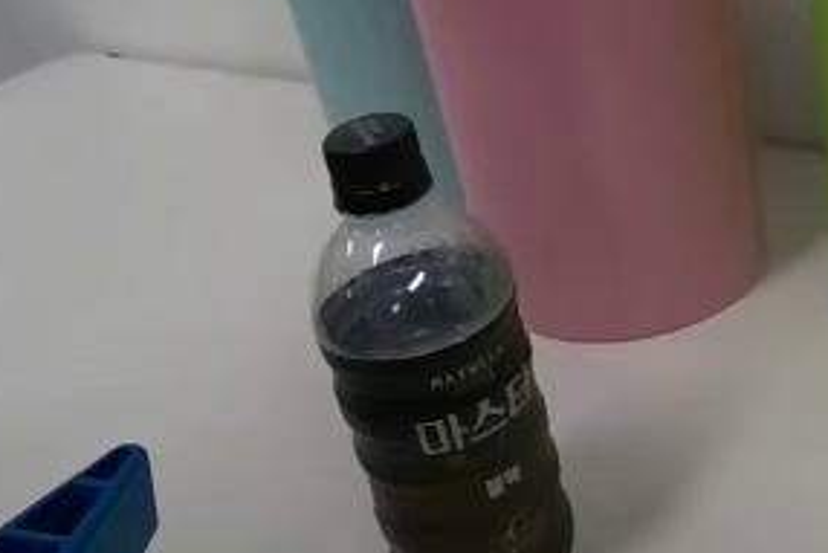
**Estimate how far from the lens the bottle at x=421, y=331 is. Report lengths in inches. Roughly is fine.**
14 inches

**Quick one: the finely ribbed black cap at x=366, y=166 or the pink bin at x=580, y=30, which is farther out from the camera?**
the pink bin

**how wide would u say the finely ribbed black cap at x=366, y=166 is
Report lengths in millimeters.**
28 millimeters

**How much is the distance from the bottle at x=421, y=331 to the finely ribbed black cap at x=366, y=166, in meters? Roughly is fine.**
0.05 meters

